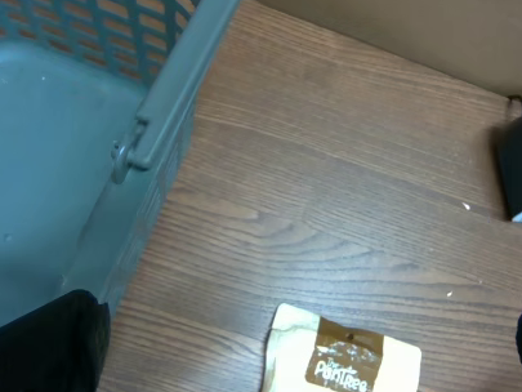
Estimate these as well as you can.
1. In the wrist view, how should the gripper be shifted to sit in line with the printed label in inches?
1.6 inches to the right and 10.7 inches down
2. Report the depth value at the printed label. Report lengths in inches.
approximately 15.9 inches
